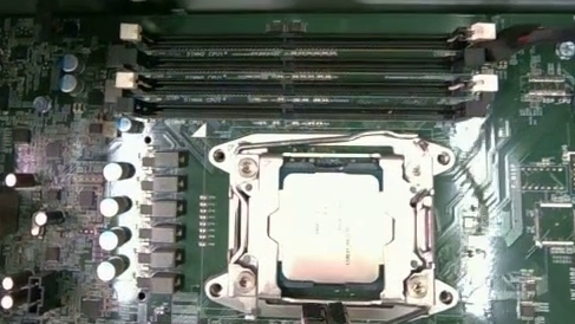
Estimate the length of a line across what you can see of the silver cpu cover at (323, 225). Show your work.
Real size ~ 8.2 cm
Edges: (229, 225), (432, 225)
Size in the image = 432 - 229 = 203 px
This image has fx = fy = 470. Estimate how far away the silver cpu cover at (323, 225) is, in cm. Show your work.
Depth = focal length * real size / size in the image = 470 * 8.2 / 203 = 19.0 cm
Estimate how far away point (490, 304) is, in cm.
18.7
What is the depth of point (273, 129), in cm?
20.1
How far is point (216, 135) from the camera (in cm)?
20.2
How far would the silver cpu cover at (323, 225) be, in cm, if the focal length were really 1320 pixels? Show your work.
Depth = focal length * real size / size in the image = 1320 * 8.2 / 203 = 53.3 cm
